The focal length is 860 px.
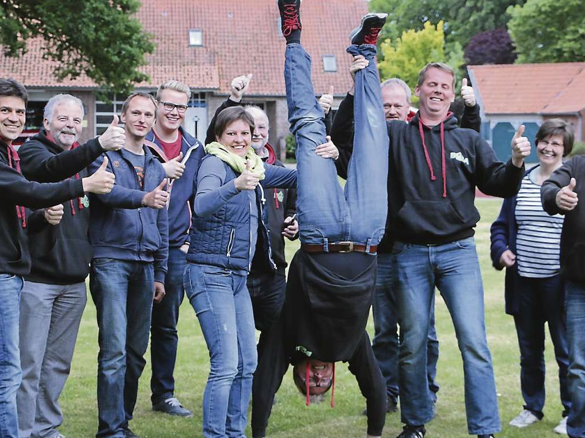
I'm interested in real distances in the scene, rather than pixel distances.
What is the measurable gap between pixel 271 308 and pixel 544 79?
50251 mm

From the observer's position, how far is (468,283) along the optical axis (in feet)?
18.5

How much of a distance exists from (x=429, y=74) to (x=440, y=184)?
2.50ft

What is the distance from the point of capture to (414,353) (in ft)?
19.2

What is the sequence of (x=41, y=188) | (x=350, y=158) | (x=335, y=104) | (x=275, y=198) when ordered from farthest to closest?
(x=335, y=104), (x=275, y=198), (x=350, y=158), (x=41, y=188)

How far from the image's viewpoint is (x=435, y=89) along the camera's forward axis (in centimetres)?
577

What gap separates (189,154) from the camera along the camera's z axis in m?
6.24

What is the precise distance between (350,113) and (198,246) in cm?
142

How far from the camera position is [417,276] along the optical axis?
5.75 m

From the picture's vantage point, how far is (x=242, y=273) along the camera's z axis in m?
5.44

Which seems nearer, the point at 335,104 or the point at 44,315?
the point at 44,315

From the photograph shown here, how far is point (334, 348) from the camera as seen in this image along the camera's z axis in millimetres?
5222

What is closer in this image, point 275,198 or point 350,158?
point 350,158

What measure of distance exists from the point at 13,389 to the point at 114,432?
36.9 inches

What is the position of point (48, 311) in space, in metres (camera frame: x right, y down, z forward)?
(-1.56, 0.59, 5.54)

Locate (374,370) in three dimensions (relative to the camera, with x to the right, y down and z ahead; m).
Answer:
(0.52, 0.97, 5.51)

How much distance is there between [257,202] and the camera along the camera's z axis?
5576 millimetres

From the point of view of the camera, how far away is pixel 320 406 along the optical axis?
22.8 feet

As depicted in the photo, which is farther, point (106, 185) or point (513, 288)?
point (513, 288)

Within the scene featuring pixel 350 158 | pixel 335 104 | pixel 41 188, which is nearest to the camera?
pixel 41 188

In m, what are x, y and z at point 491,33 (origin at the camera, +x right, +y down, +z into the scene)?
(14.90, -13.91, 64.40)

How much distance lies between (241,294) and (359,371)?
0.90 m

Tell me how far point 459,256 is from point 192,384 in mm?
2986
